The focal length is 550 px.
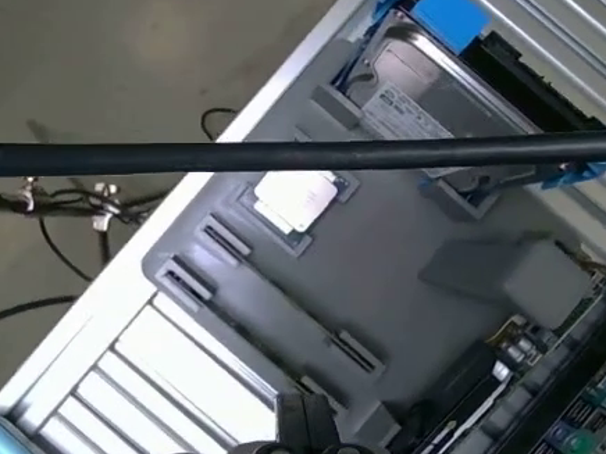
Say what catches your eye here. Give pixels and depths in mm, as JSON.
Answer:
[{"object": "grey tray", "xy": [413, 281], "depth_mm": 367}]

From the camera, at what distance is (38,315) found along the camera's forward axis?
1199 millimetres

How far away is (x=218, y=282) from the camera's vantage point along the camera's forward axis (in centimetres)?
35.6

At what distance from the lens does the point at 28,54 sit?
1.203 m

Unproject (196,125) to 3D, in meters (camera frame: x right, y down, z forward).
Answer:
(-0.242, -0.231, 1.221)

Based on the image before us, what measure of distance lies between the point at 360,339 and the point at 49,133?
1079 millimetres

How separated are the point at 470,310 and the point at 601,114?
0.165 meters

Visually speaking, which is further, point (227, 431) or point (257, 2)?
point (257, 2)

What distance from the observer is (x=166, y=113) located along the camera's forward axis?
47.97 inches

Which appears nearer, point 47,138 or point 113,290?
point 113,290

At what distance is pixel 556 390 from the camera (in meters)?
0.372

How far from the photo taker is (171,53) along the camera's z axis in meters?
1.225

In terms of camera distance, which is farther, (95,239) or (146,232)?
(95,239)

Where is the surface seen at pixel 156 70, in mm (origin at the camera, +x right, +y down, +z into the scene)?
(-337, -361, 1221)

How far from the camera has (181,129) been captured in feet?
3.998

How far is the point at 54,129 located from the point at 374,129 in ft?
3.490

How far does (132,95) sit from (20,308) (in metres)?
0.784

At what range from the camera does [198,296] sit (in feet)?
1.098
